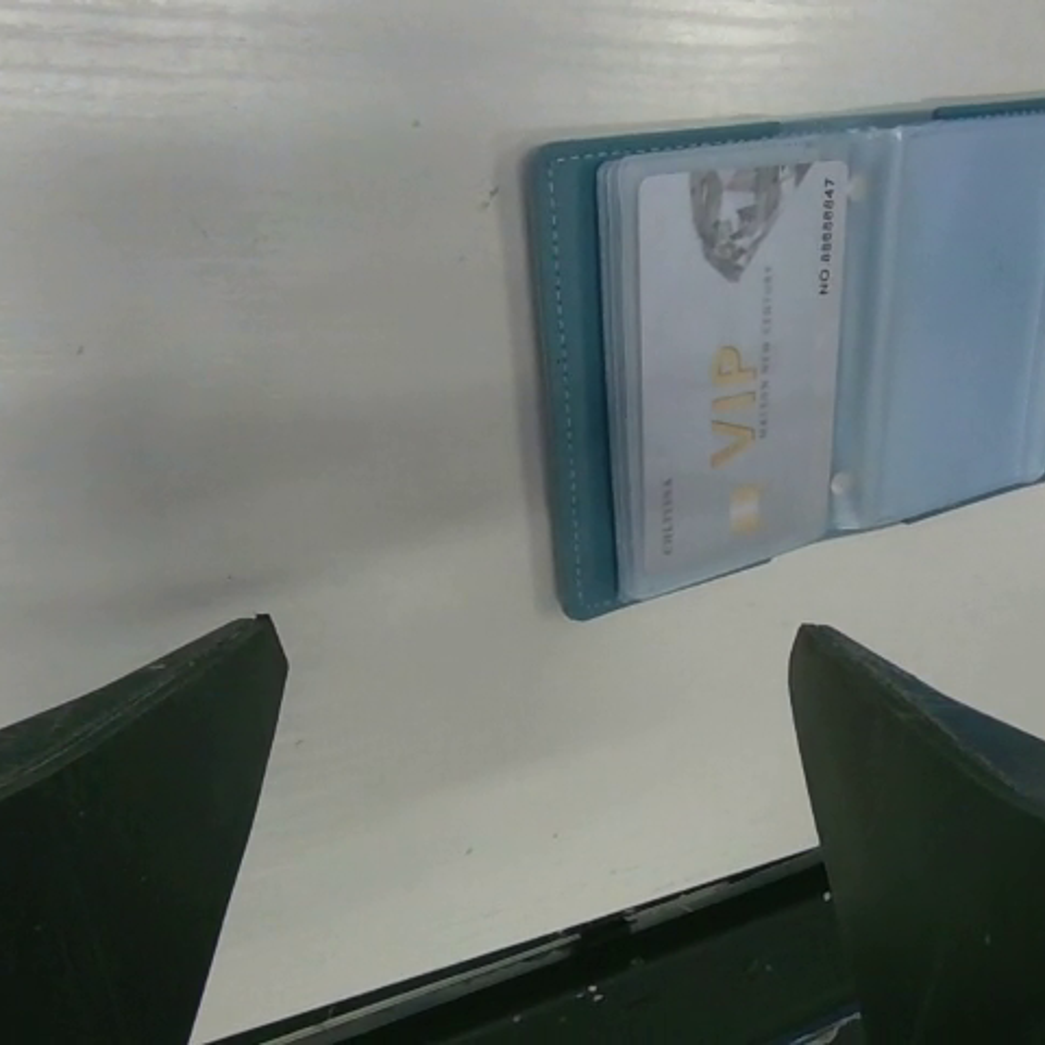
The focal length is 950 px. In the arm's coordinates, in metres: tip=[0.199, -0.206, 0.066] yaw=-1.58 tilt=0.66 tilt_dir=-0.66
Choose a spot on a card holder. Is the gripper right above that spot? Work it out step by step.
Card holder: pixel (821, 288)
Going straight down, the gripper lands at: (427, 516)
Error right in the image ≈ 0.091 m
Error up in the image ≈ 0.044 m
Image right, in the arm's axes = (cos(yaw), sin(yaw)) = (cos(-1.58), sin(-1.58)) = (-0.009, -1.000)
Image up, in the arm's axes = (-sin(yaw), cos(yaw)) = (1.000, -0.009)
Move = error right · image right + error up · image up = 0.091 · (-0.009, -1.000) + 0.044 · (1.000, -0.009) = (0.043, -0.091) m
New position = tip + move = (0.199, -0.206) + (0.043, -0.091) = (0.242, -0.297) m
Length of the move = √(0.043² + (-0.091)²) = 0.101 m
Lined up (within 0.02 m)? 0.101 ≥ 0.02, so no
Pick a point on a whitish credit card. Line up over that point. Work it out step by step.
Whitish credit card: pixel (736, 227)
Going straight down, the gripper lands at: (427, 516)
Error right in the image ≈ 0.065 m
Error up in the image ≈ 0.058 m
Image right, in the arm's axes = (cos(yaw), sin(yaw)) = (cos(-1.58), sin(-1.58)) = (-0.009, -1.000)
Image up, in the arm's axes = (-sin(yaw), cos(yaw)) = (1.000, -0.009)
Move = error right · image right + error up · image up = 0.065 · (-0.009, -1.000) + 0.058 · (1.000, -0.009) = (0.057, -0.066) m
New position = tip + move = (0.199, -0.206) + (0.057, -0.066) = (0.256, -0.272) m
Length of the move = √(0.057² + (-0.066)²) = 0.087 m
Lined up before the move (within 0.02 m)? 0.087 ≥ 0.02, so no
